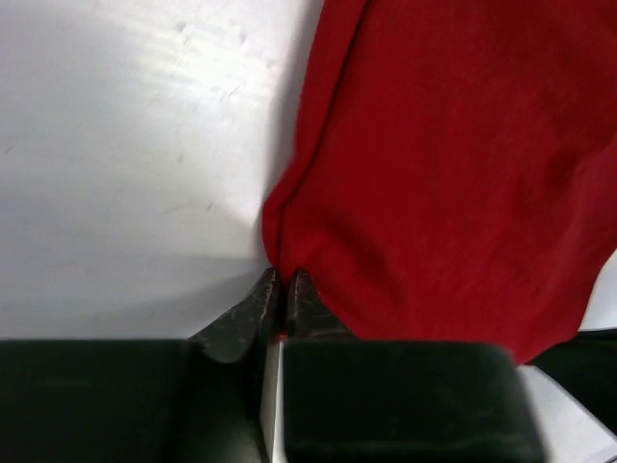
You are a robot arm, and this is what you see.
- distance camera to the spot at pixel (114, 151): 110 mm
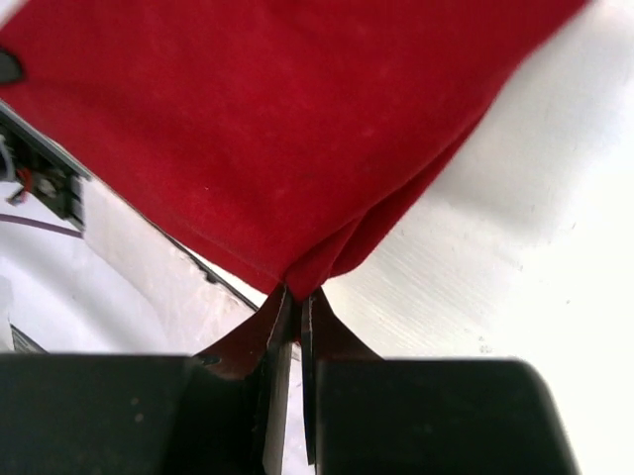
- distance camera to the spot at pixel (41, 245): 516 mm
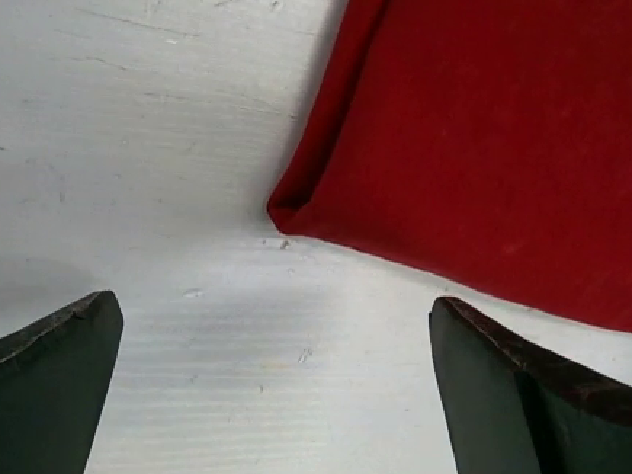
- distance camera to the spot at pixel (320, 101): 159 mm
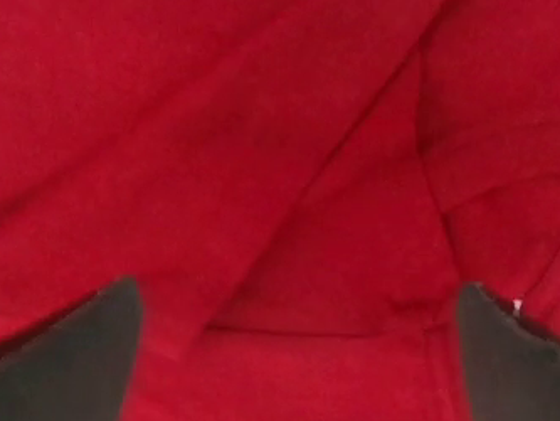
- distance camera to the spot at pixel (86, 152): 267 mm
